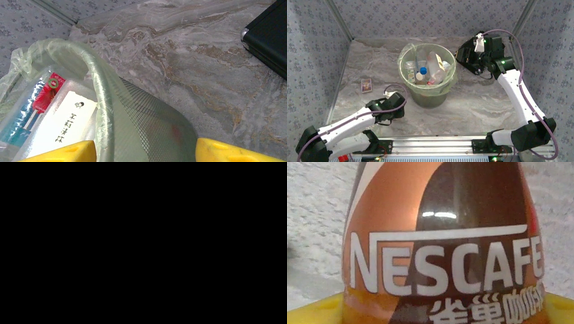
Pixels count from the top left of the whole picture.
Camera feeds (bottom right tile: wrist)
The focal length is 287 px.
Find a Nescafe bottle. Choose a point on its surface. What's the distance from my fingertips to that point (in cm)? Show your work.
Where the fingertips would meet: at (444, 308), depth: about 9.3 cm
Nescafe bottle: at (444, 208), depth: about 6.4 cm
Forward = object depth - fingertip depth = 6.4 - 9.3 = -2.9 cm
Right of the fingertips: about 0.0 cm
Down from the fingertips: about -3.3 cm
Total distance = sqrt(forward^2 + right^2 + down^2) = sqrt((-2.9)^2 + 0.0^2 + (-3.3)^2) = 4.4 cm
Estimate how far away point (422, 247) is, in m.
0.063
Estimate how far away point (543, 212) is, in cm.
14.8
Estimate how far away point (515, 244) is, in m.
0.067
